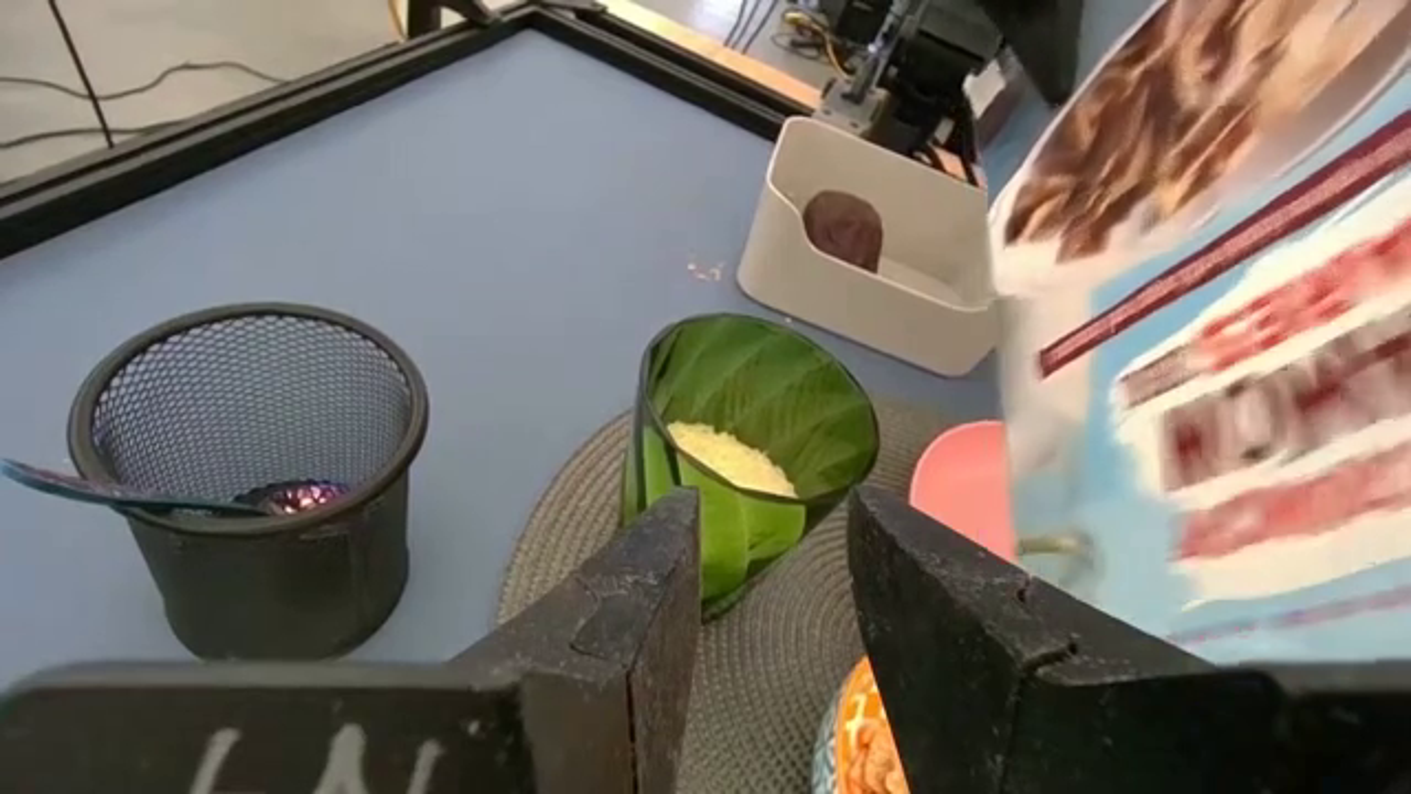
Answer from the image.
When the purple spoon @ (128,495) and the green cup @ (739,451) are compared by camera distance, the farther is the green cup.
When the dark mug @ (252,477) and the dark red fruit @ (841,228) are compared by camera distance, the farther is the dark red fruit.
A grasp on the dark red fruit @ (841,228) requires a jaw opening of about 5.7 cm.
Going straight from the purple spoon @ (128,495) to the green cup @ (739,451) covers 21.0 cm.
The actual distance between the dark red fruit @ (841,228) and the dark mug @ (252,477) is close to 36.9 cm.
